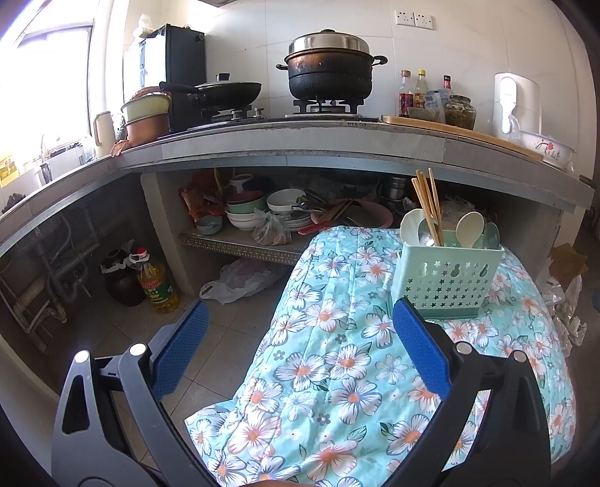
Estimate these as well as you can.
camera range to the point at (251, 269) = 1151 mm.
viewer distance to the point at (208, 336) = 880 mm.
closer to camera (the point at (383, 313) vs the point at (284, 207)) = The point at (383, 313).
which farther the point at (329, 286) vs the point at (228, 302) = The point at (228, 302).
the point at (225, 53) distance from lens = 894 mm.
